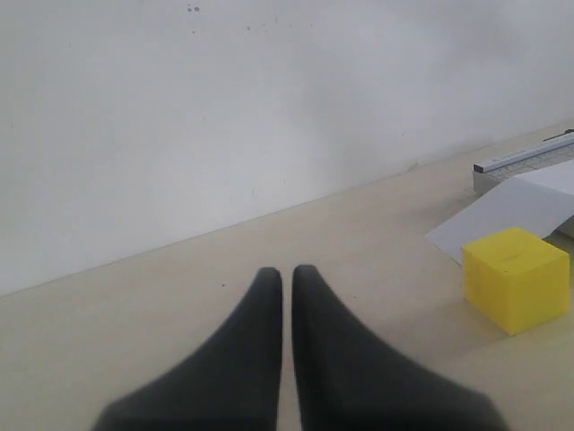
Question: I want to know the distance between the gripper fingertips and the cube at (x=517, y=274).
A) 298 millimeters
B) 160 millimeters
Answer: A) 298 millimeters

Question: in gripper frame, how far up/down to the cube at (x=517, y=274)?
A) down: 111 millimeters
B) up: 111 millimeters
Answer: A) down: 111 millimeters

